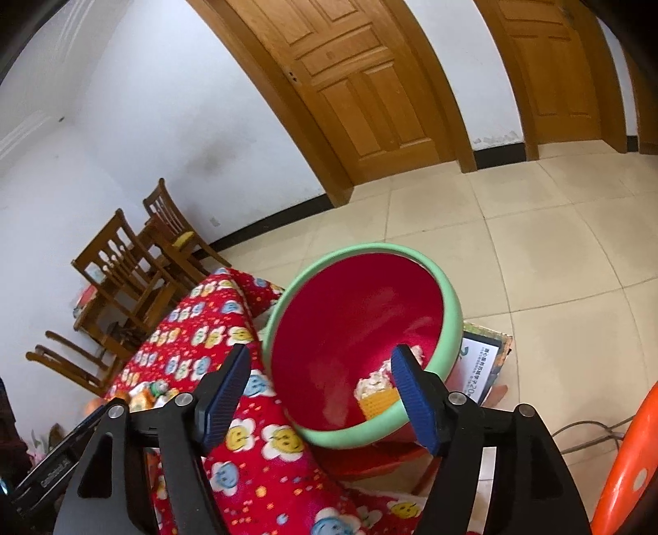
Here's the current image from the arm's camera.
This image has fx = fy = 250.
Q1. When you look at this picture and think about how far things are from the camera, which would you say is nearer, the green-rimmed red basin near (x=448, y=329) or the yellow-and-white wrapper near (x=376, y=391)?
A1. green-rimmed red basin

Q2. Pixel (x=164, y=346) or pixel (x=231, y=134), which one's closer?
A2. pixel (x=164, y=346)

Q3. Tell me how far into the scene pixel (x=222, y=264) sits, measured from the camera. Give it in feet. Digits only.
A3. 6.9

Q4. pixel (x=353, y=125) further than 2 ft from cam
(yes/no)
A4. Yes.

